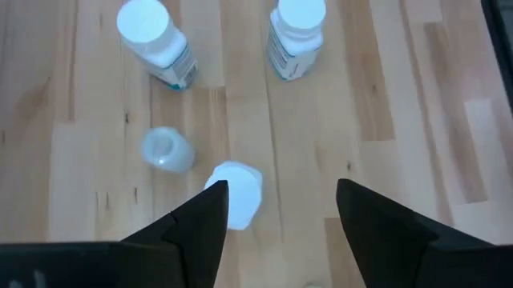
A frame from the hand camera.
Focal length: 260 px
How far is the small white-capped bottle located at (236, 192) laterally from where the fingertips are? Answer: About 2.5 cm left, I think.
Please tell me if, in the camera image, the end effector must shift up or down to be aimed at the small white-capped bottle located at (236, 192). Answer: It's down.
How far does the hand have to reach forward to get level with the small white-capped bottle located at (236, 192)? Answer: Something like 5.8 cm.
